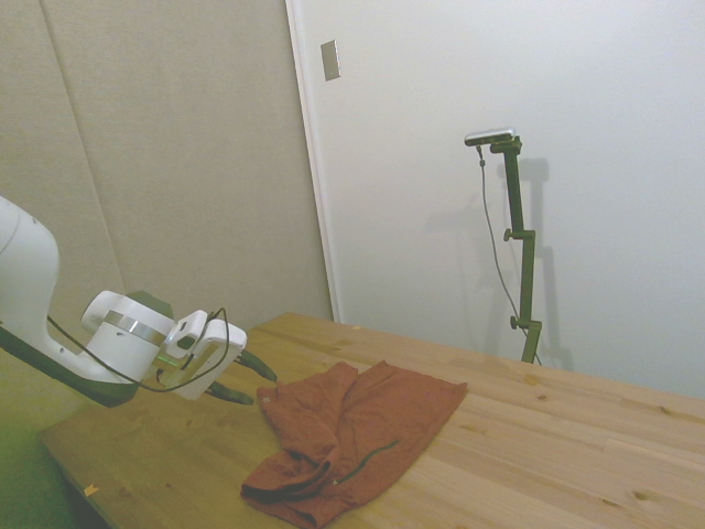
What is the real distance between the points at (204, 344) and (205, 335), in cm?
2.6
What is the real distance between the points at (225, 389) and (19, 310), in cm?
43.4
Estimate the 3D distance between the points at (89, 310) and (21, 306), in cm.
21.7
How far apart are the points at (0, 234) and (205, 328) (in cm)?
36.7
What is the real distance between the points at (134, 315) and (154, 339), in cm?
4.9
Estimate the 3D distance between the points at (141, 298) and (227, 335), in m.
0.162
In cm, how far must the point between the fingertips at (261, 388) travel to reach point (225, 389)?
7.2
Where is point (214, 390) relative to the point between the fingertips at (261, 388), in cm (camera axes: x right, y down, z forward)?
-9.1, -0.1, -1.7
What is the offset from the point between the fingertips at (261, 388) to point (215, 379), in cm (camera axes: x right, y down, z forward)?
-9.1, -2.0, -0.9
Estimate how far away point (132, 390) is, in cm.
66.0
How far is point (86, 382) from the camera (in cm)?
60.5
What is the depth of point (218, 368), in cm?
81.3
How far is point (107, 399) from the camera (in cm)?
62.9
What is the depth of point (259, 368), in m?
0.832
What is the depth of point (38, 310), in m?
0.519
